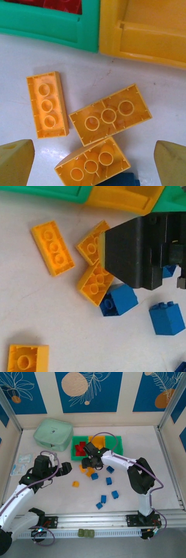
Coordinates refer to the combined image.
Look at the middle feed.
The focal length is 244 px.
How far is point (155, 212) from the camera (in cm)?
19.1
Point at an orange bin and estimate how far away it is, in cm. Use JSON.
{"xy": [143, 197], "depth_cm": 35.5}
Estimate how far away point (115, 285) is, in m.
0.33
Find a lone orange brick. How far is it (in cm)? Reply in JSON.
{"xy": [28, 361], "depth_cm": 24.0}
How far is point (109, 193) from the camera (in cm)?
32.1
